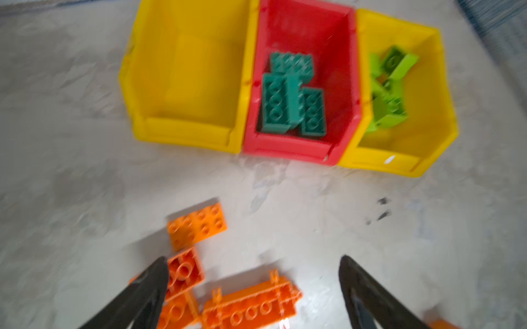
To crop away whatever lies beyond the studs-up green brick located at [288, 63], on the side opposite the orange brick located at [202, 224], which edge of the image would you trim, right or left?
right
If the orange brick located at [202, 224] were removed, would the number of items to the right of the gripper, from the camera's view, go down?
no
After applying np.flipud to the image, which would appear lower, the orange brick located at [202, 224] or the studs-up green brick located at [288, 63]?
the studs-up green brick
